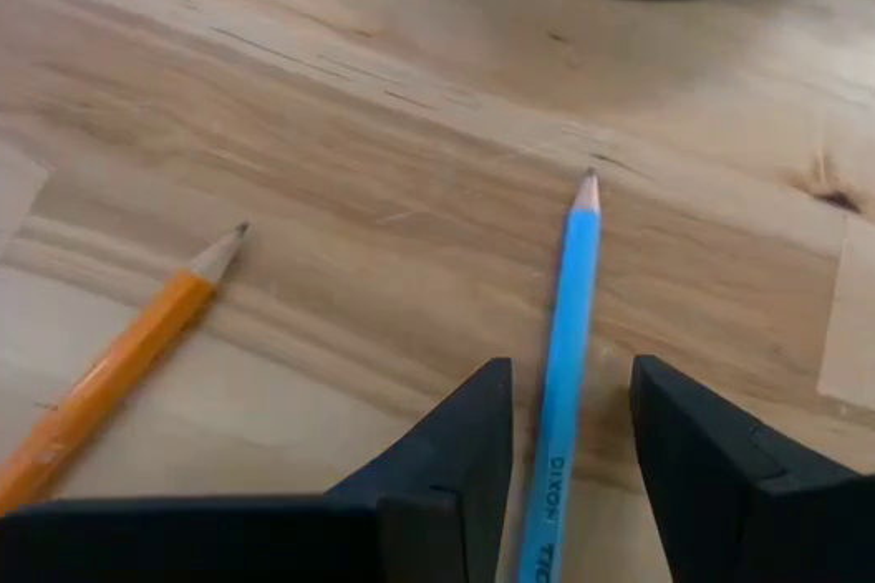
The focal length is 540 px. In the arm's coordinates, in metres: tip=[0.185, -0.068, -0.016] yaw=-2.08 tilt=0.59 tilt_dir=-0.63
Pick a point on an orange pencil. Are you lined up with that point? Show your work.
Orange pencil: pixel (113, 376)
Spot straight below the gripper: (569, 379)
Offset right in the picture ≈ -0.088 m
Offset up in the picture ≈ 0.000 m
Picture right, in the arm's axes = (cos(yaw), sin(yaw)) = (cos(-2.08), sin(-2.08)) = (-0.487, -0.873)
Picture up, in the arm's axes = (-sin(yaw), cos(yaw)) = (0.873, -0.487)
Move = offset right * picture right + offset up * picture up = -0.088 * (-0.487, -0.873) + 0.000 * (0.873, -0.487) = (0.043, 0.077) m
New position = tip + move = (0.185, -0.068) + (0.043, 0.077) = (0.228, 0.009) m
Length of the move = sqrt(0.043^2 + 0.077^2) = 0.088 m
Lined up (within 0.02 m)? 0.088 >= 0.02, so no
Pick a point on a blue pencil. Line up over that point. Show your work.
Blue pencil: pixel (574, 269)
Spot straight below the gripper: (569, 379)
Offset right in the picture ≈ 0.002 m
Offset up in the picture ≈ 0.024 m
Picture right, in the arm's axes = (cos(yaw), sin(yaw)) = (cos(-2.08), sin(-2.08)) = (-0.487, -0.873)
Picture up, in the arm's axes = (-sin(yaw), cos(yaw)) = (0.873, -0.487)
Move = offset right * picture right + offset up * picture up = 0.002 * (-0.487, -0.873) + 0.024 * (0.873, -0.487) = (0.020, -0.013) m
New position = tip + move = (0.185, -0.068) + (0.020, -0.013) = (0.205, -0.081) m
Length of the move = sqrt(0.020^2 + (-0.013)^2) = 0.024 m
Lined up before moving (within 0.02 m)? 0.024 >= 0.02, so no
